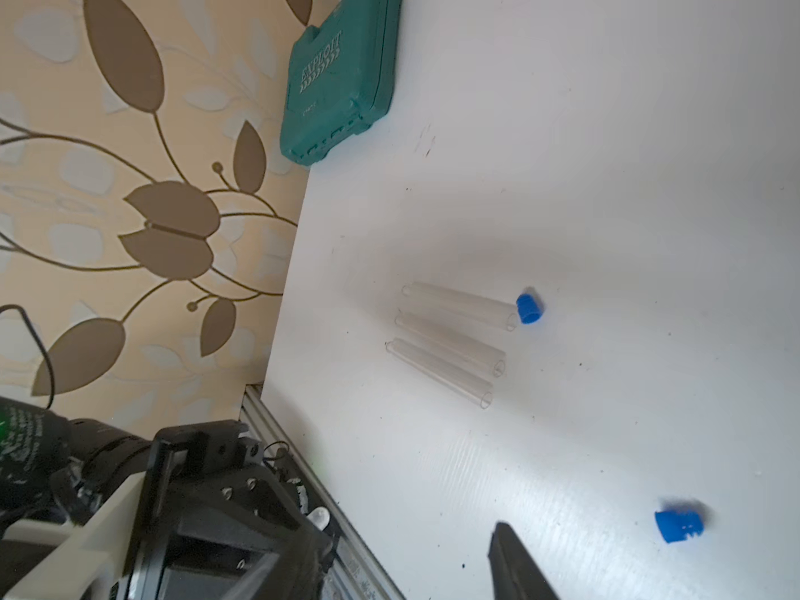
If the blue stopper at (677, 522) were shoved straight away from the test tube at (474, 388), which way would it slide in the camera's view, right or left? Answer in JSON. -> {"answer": "right"}
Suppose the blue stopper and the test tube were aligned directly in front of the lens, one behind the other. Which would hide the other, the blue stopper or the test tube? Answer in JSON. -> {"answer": "the blue stopper"}
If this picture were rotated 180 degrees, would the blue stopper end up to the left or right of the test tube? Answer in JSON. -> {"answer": "left"}
